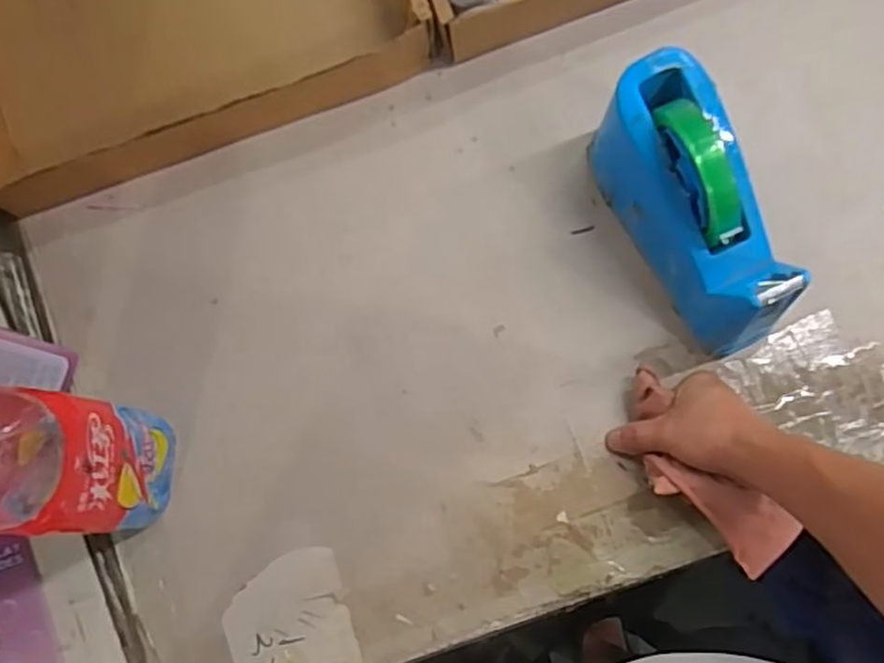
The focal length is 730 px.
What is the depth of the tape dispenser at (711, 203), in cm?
52.0
